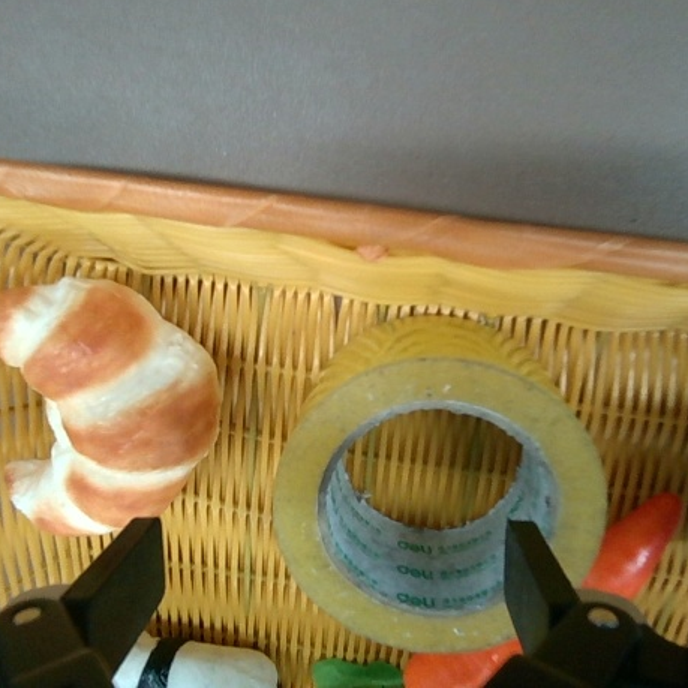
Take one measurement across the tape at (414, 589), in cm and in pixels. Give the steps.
Physical size ≈ 11.2 cm
Edges: (303, 590), (555, 390)
Size in pixels = √((555 − 303)² + (590 − 390)²) = 322 px
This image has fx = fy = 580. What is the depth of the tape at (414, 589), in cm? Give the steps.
Distance from the camera = focal length × physical size / size in pixels = 580 × 11.2 / 322 = 20.2 cm
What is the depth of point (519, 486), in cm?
23.1
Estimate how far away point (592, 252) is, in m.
0.157
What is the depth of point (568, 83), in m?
0.203
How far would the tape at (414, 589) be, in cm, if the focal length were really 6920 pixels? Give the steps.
Distance from the camera = focal length × physical size / size in pixels = 6920 × 11.2 / 322 = 240.7 cm
